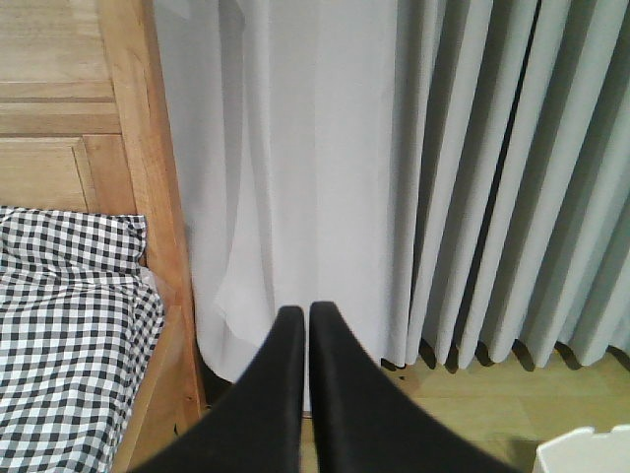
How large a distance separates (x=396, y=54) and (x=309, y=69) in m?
0.155

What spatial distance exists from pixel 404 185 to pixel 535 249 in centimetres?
37.2

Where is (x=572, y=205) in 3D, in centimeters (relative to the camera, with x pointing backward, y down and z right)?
(-114.6, -2.4, 61.8)

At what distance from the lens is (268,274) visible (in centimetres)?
97.6

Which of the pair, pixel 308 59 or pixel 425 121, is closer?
pixel 308 59

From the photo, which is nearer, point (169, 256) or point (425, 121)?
point (169, 256)

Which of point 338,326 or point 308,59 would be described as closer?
point 338,326

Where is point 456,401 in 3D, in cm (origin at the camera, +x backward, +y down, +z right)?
(-126.8, 47.8, 38.6)

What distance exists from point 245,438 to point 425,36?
3.042ft

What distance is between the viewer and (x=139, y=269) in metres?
0.877

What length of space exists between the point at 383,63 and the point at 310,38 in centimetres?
13.3

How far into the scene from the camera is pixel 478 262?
3.857 ft

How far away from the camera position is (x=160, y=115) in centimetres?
80.1

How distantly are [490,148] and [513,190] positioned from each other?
11.4 centimetres

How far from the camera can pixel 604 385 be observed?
4.322 feet

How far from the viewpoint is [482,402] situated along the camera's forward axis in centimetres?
126.5

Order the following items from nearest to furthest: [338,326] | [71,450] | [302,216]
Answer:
[338,326] < [71,450] < [302,216]

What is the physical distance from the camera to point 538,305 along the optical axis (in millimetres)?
1295

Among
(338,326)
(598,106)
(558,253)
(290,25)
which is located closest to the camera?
(338,326)

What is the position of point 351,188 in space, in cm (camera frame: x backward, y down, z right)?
(-94.5, -5.2, 8.9)

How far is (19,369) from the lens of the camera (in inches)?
25.44

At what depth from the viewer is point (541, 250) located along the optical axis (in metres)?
1.165

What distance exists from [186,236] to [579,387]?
1101 millimetres
